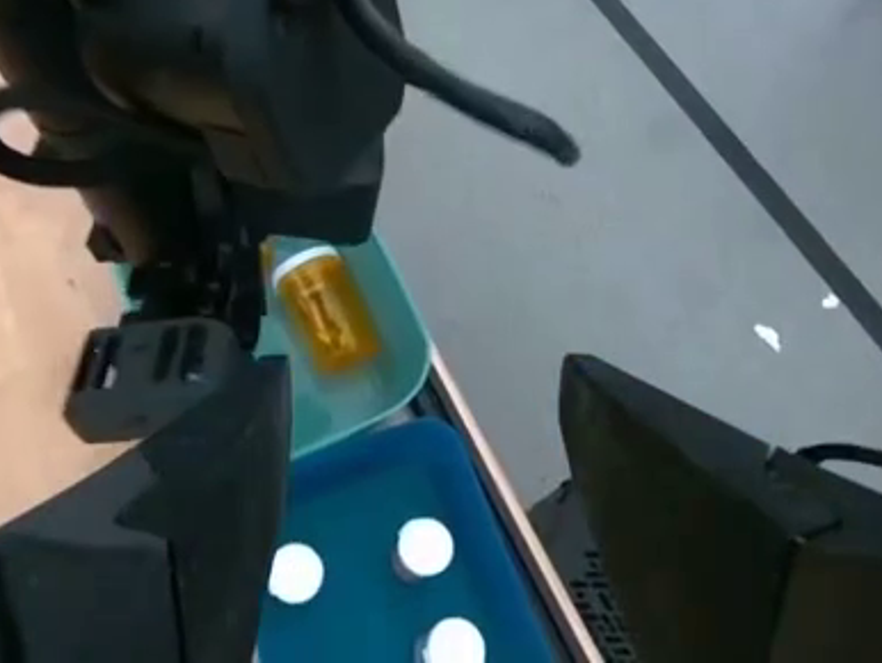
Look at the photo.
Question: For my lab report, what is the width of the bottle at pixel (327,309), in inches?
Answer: about 1.8 inches

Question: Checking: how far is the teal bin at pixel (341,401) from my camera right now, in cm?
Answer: about 44.5 centimetres

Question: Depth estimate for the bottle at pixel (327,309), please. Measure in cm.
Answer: about 44.4 centimetres

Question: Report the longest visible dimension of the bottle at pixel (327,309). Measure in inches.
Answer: about 3.0 inches

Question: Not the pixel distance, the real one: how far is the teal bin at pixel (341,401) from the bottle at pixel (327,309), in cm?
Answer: about 5.6 centimetres

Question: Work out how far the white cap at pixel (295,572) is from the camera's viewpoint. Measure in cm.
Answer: about 34.3 centimetres

